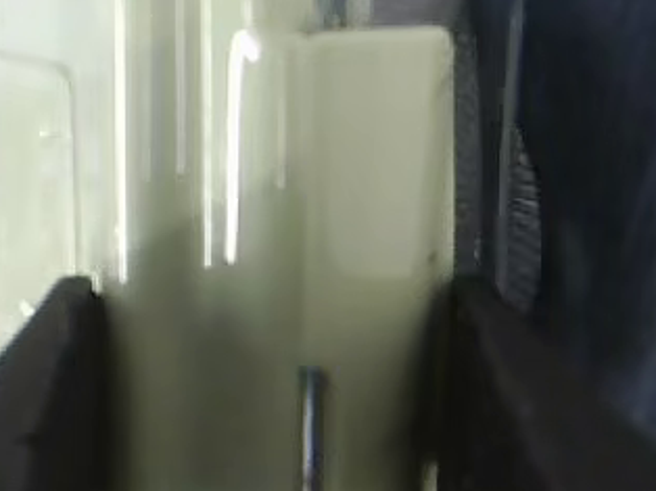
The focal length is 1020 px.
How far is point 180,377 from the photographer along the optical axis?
10.1 cm

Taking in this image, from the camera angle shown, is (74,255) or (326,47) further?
(74,255)

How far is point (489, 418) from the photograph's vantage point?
0.09m

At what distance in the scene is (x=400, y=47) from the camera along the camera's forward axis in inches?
3.61

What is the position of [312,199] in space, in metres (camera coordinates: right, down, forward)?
(-0.001, -0.004, 0.093)

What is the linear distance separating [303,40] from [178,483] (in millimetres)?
46

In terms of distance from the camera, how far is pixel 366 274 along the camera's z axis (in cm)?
9.7

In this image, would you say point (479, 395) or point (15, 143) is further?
point (15, 143)

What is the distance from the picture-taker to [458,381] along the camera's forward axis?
4.05 inches

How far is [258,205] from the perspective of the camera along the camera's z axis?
0.306ft

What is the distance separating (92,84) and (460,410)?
0.159ft

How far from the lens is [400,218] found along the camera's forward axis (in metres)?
0.10

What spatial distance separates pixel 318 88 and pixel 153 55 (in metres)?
0.02

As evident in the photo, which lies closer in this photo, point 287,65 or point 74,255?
point 287,65

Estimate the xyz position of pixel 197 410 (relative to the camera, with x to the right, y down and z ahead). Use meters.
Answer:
(-0.013, 0.016, 0.101)

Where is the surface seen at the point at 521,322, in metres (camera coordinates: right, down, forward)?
(0.019, 0.008, 0.105)

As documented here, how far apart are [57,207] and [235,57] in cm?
3.5

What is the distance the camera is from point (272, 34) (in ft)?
0.29

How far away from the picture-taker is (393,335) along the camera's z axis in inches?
3.95

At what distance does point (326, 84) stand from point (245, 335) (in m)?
0.03
